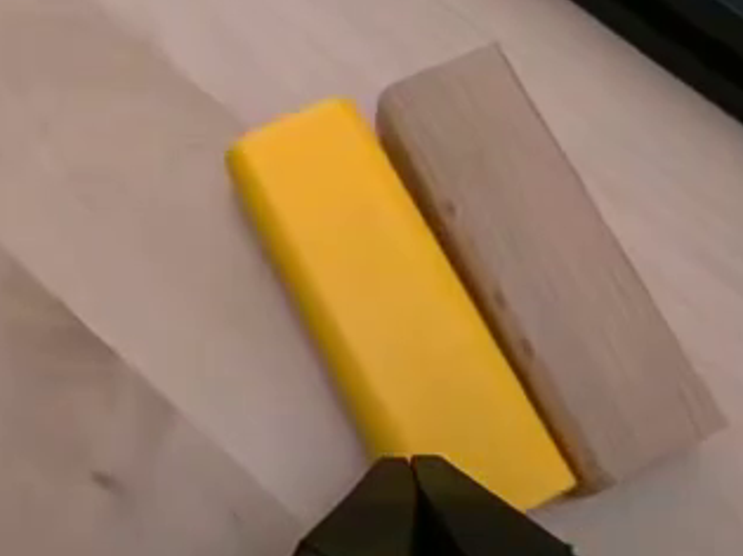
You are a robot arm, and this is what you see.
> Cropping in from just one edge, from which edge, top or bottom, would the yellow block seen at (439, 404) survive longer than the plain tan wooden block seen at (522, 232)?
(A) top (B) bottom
A
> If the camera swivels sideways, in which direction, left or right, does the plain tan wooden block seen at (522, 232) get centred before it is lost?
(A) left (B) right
B
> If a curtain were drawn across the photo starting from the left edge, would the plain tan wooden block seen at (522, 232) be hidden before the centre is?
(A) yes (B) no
B
